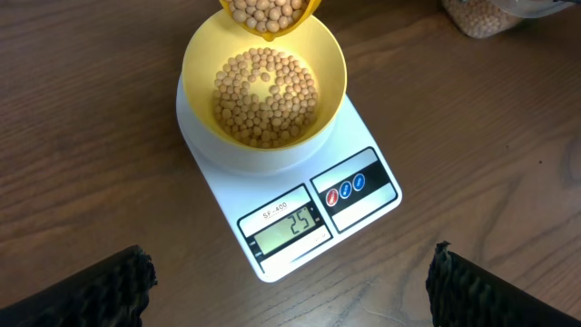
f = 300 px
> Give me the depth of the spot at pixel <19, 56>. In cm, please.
28.3 cm
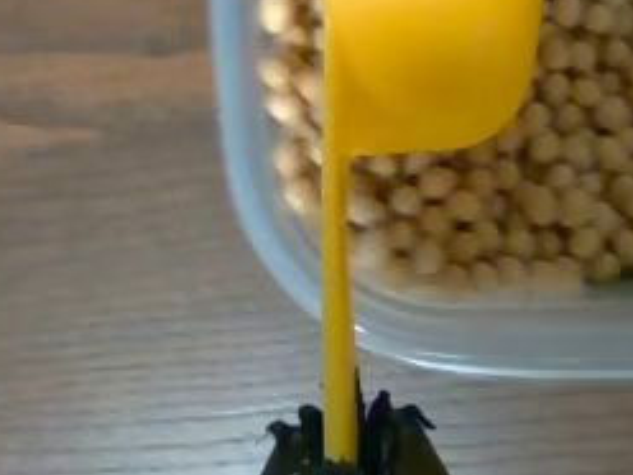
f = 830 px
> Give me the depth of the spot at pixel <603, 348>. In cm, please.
13.8 cm
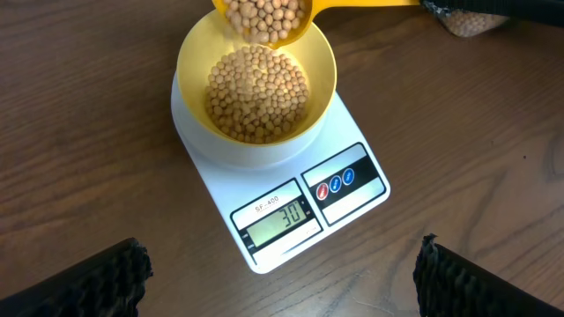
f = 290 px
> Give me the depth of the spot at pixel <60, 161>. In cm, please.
26.5 cm
